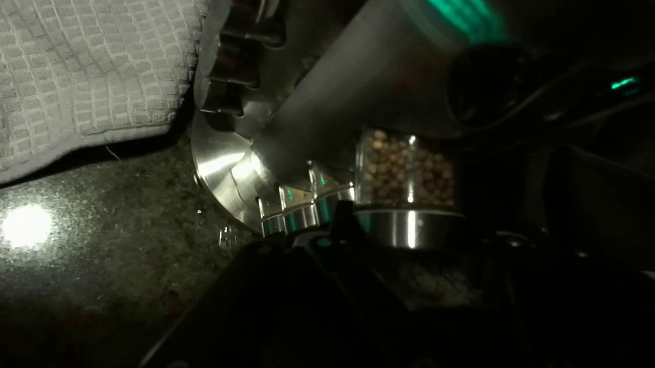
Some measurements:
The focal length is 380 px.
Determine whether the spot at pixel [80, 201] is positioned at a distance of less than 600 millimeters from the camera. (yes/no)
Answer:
Yes
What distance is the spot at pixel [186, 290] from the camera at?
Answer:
It's roughly 32.5 centimeters from the lens.
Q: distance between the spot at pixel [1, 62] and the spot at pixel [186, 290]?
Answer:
It comes to 23.5 centimeters.
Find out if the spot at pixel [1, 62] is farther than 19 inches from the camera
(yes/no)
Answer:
No
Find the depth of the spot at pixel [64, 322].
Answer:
Depth: 28.9 centimeters.
